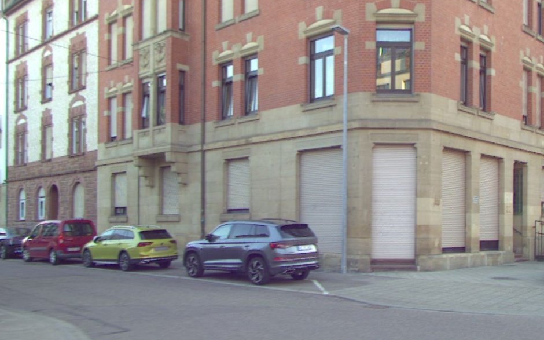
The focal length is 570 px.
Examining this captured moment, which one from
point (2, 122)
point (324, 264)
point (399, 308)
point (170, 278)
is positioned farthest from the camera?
point (2, 122)

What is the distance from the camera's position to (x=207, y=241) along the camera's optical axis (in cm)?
1646

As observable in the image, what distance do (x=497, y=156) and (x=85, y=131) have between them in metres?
20.0

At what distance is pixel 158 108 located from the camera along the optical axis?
80.2 feet

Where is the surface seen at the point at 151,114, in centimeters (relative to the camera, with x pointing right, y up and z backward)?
(-496, 215, -2399)

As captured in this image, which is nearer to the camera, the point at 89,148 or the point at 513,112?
the point at 513,112

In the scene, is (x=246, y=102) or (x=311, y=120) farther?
(x=246, y=102)

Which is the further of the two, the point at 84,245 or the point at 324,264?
the point at 84,245

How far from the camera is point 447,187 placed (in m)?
18.5

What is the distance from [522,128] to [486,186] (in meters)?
3.30

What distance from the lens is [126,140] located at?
88.7 ft

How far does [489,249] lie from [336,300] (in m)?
9.89

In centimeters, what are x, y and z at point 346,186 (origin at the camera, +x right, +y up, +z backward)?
(227, -49, -1739)

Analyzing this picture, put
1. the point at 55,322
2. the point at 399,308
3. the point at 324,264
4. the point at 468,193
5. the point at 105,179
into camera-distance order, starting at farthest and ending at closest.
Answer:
the point at 105,179 → the point at 468,193 → the point at 324,264 → the point at 399,308 → the point at 55,322

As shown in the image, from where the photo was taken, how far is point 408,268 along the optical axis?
56.4ft

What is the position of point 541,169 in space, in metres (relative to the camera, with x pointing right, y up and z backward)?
(10.84, 0.02, -23.04)

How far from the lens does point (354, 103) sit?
702 inches

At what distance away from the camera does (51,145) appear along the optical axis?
32806 millimetres

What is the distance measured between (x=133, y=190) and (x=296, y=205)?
33.3 feet

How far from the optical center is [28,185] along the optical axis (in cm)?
3479

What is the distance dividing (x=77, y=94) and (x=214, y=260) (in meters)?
18.2

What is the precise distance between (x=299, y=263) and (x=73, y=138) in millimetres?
20700

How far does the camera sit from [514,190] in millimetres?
21388
